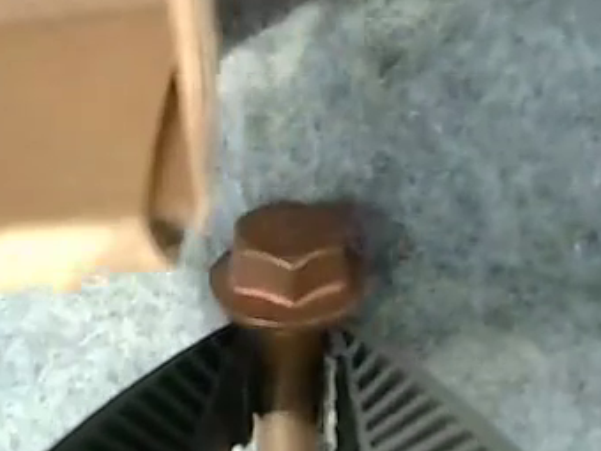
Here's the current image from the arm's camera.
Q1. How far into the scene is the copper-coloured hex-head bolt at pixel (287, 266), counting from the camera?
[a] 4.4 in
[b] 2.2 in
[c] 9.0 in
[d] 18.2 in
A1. a

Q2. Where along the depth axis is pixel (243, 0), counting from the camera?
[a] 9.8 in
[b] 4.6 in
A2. b

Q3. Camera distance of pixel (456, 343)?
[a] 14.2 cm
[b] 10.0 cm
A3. a

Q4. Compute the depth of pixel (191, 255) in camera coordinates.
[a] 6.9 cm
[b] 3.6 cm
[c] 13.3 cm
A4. c

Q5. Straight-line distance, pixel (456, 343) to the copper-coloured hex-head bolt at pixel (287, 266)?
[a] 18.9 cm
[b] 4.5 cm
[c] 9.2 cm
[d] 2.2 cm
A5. b

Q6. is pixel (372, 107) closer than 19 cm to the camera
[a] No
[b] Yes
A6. b

